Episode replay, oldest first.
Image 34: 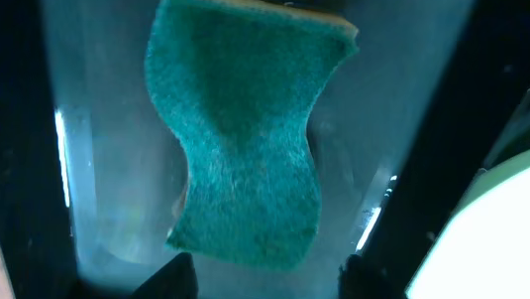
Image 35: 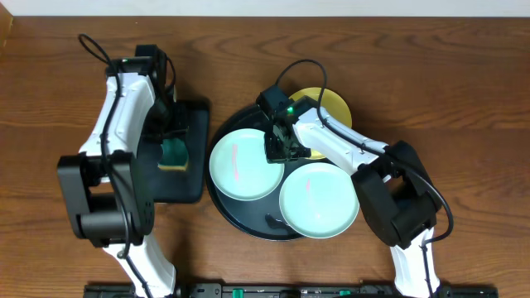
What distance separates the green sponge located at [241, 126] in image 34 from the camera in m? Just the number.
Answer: 0.122
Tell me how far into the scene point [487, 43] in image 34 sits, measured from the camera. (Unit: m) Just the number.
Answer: 0.126
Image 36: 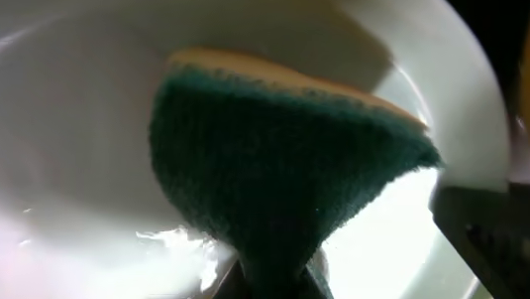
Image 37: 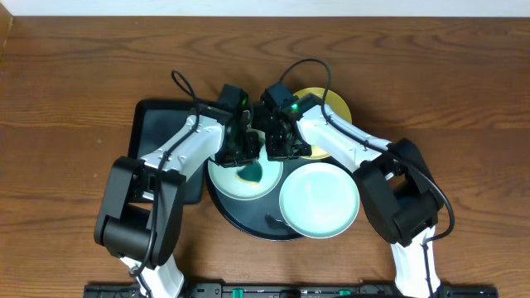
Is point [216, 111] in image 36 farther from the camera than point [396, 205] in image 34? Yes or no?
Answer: no
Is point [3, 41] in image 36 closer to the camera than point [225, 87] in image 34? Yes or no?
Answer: yes
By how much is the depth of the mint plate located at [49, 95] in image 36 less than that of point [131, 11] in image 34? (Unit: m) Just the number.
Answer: 0.058
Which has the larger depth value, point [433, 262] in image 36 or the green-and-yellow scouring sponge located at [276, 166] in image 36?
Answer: point [433, 262] in image 36
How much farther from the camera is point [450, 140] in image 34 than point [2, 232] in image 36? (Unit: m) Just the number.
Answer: 0.059
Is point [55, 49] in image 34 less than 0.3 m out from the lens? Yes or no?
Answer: yes
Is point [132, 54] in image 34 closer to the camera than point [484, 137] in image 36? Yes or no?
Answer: no
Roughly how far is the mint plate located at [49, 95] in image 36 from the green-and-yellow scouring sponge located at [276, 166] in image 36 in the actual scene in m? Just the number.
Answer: 0.056
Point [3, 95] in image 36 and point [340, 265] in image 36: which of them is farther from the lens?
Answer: point [340, 265] in image 36
